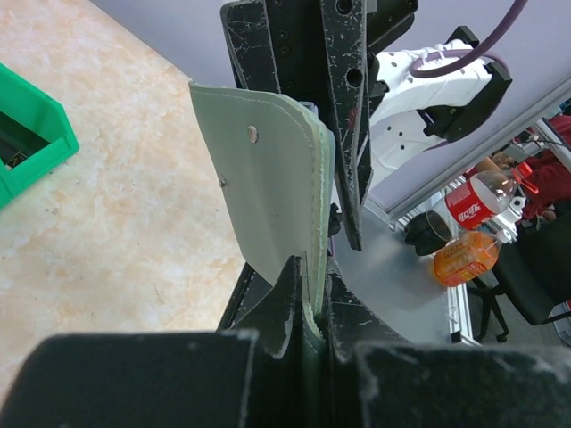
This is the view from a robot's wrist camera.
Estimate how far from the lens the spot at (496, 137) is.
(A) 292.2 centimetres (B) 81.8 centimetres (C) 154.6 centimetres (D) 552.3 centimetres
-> B
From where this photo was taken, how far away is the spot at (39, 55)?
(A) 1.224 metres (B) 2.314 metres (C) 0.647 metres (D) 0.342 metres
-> C
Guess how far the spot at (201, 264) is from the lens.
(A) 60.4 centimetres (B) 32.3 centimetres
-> A
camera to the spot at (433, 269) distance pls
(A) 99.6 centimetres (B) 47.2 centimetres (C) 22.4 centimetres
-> A
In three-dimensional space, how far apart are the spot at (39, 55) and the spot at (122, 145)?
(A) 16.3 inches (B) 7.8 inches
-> B
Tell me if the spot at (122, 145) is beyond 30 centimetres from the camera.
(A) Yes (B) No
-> A
